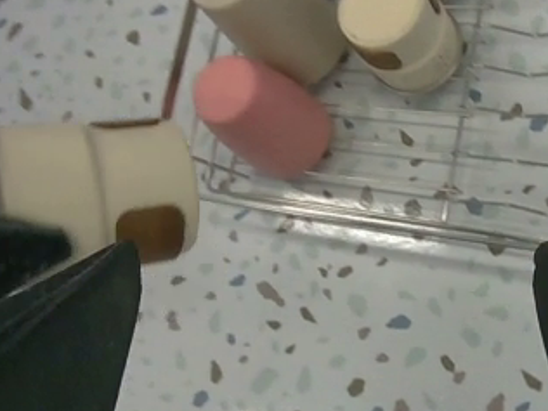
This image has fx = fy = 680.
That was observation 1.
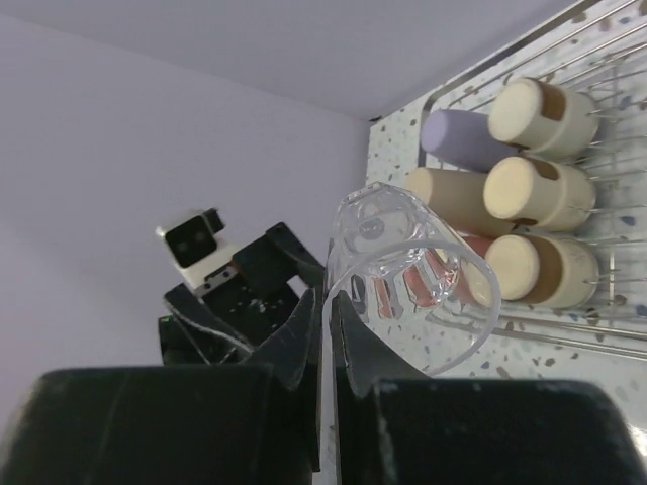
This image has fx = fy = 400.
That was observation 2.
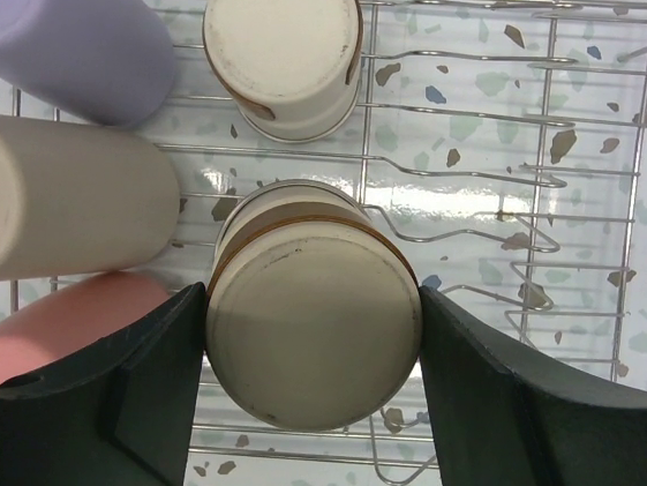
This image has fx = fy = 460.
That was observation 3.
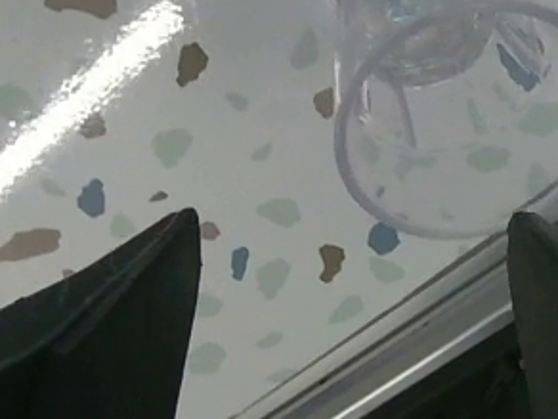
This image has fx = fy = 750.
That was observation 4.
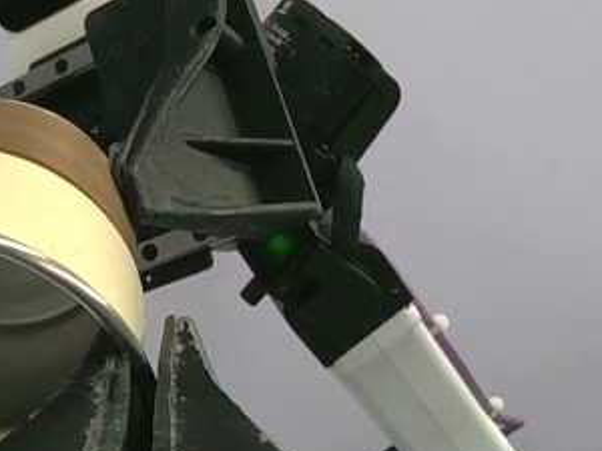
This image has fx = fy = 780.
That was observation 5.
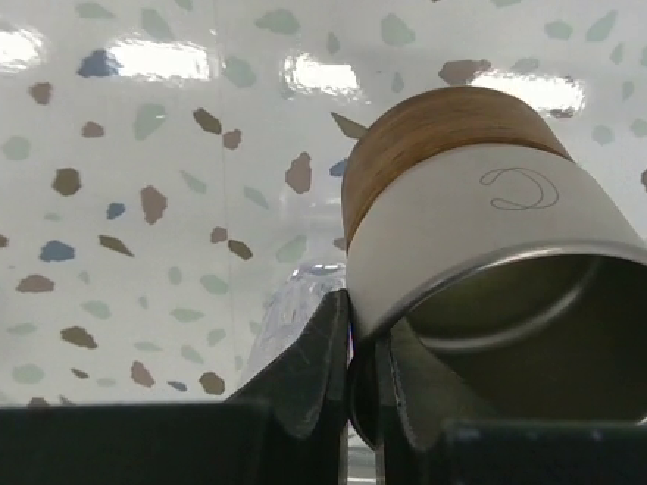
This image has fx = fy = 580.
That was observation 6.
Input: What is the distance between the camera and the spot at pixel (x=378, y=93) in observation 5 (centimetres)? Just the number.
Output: 35.6
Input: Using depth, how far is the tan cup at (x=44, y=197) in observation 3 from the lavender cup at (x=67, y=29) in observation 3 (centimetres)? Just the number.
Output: 7.1
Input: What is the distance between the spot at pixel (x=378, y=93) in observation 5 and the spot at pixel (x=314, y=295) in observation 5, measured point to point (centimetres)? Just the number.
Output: 9.7
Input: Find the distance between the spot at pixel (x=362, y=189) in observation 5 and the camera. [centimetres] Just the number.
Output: 38.0
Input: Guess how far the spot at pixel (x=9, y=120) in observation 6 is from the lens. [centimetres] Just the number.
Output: 26.0
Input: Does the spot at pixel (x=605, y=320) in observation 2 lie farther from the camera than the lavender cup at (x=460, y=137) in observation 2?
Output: No.
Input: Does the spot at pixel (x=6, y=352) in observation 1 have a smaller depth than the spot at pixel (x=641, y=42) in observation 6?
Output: Yes.
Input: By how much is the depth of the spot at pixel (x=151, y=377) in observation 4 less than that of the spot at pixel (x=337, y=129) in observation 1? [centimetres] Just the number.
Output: 46.4
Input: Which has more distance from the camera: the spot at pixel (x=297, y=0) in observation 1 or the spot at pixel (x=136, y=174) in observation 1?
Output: spot at pixel (x=297, y=0) in observation 1
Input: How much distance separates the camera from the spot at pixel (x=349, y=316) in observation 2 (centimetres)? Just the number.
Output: 11.0
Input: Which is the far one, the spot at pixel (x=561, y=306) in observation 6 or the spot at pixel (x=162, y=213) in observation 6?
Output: spot at pixel (x=162, y=213) in observation 6
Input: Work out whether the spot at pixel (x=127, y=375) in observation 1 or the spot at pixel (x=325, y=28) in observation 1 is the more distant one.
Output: spot at pixel (x=127, y=375) in observation 1
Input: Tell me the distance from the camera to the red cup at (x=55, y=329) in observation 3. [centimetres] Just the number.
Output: 18.7
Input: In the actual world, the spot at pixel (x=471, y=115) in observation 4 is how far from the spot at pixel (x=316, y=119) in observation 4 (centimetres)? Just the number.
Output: 5.2
